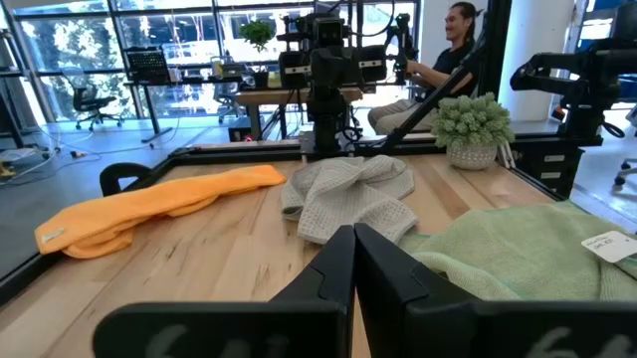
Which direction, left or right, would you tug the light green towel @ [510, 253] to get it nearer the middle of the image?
left
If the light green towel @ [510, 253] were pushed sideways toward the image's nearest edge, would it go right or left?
right
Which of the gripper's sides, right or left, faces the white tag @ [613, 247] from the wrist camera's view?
right
